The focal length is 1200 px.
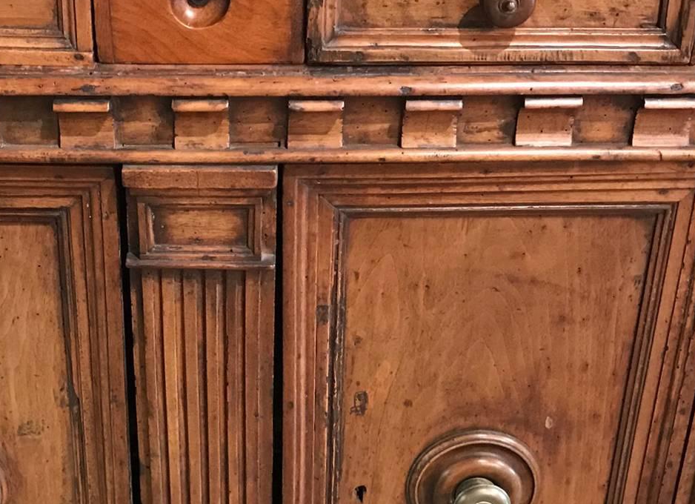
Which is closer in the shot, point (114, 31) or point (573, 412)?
point (114, 31)

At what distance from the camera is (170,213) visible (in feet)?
3.52

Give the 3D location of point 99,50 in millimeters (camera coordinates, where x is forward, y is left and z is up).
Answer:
(1020, 211, 172)

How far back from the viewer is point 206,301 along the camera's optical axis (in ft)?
3.62

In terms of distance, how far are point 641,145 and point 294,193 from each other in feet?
0.98

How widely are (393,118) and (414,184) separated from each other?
7cm

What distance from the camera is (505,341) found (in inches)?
45.5

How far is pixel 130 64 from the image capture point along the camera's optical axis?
102cm

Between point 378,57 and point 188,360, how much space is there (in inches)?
13.1

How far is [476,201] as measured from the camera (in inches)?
43.2

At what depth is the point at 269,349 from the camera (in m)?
1.13

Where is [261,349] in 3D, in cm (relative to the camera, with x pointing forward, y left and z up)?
(113, 8, -9)

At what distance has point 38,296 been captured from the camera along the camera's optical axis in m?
1.11

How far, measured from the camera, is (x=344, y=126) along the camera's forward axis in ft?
3.44

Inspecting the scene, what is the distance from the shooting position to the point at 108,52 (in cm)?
102

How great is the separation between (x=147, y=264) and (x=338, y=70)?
0.24 metres

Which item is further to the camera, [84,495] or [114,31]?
[84,495]

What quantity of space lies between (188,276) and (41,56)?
235 millimetres

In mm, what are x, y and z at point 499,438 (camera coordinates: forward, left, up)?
(1194, -148, -184)

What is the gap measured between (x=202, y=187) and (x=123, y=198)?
78mm
